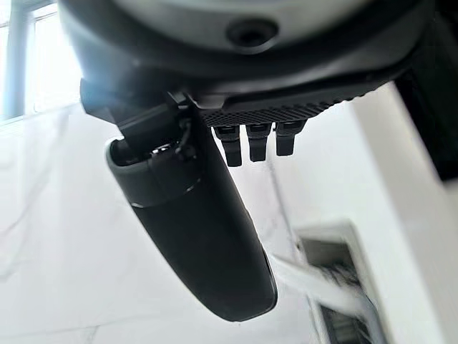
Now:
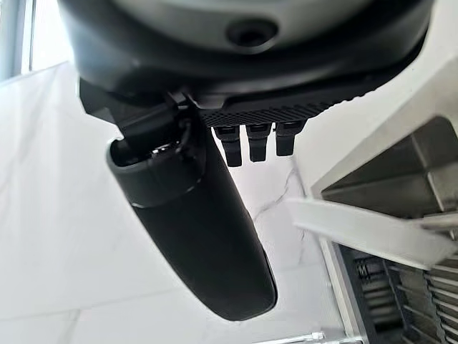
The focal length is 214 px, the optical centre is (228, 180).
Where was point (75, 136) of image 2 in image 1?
[90, 172]
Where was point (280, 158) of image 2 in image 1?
[268, 195]
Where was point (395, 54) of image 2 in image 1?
on the gripper
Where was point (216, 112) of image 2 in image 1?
on the gripper
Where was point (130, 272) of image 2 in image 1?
[140, 293]
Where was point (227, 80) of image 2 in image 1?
on the gripper
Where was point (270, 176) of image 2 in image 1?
[259, 210]
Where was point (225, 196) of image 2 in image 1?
on the gripper
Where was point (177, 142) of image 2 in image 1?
on the gripper
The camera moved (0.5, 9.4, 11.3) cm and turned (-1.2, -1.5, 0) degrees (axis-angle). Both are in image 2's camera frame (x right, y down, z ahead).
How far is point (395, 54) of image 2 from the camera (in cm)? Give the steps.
Match in image 1: it moves with the camera, so can't triangulate
Depth ~ 4.6 cm
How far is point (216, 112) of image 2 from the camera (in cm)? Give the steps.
Match in image 1: it moves with the camera, so can't triangulate
Depth ~ 6.4 cm
